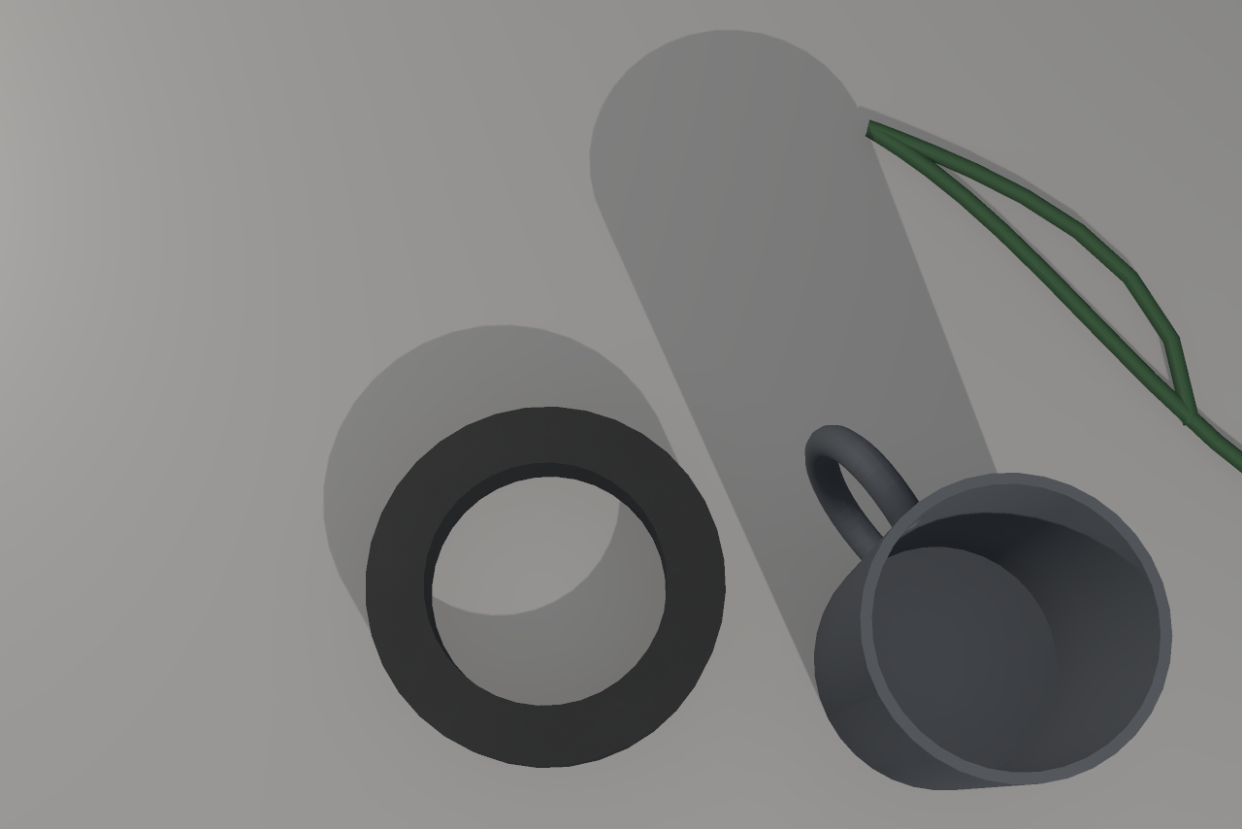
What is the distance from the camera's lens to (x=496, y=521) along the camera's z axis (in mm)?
572

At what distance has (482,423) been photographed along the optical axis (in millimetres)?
554

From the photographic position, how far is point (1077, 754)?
18.07 inches

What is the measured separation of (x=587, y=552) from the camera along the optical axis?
0.569 metres

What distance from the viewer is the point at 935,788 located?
538 millimetres

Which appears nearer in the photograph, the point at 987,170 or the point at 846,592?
the point at 846,592

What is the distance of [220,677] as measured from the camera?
22.07 inches

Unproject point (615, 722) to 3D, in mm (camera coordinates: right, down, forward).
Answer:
(-2, 94, 533)

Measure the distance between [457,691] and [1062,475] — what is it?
0.210m

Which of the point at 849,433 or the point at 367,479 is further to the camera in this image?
the point at 367,479

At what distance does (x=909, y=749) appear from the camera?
0.461 meters

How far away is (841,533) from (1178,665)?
120 millimetres

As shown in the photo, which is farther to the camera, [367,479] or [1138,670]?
[367,479]

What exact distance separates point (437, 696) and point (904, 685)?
0.486 feet

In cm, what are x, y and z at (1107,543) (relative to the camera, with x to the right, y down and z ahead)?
(13.0, 3.4, 46.7)

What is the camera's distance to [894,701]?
1.459ft

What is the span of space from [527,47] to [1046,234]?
190 millimetres
